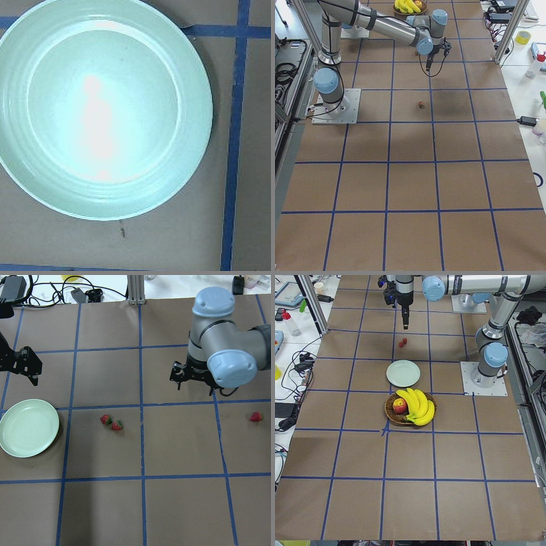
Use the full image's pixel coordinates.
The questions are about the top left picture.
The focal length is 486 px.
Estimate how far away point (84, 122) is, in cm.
43.7
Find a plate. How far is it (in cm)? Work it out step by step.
Pixel: (99, 104)
Endpoints: (13, 22), (180, 188)
Span in the image = √((180 - 13)² + (188 - 22)²) = 235 px
Actual span ≈ 19.7 cm
Distance from the camera = focal length × actual span / span in the image = 486 × 19.7 / 235 = 40.7 cm
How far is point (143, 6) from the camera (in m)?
0.393
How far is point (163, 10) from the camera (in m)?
0.417
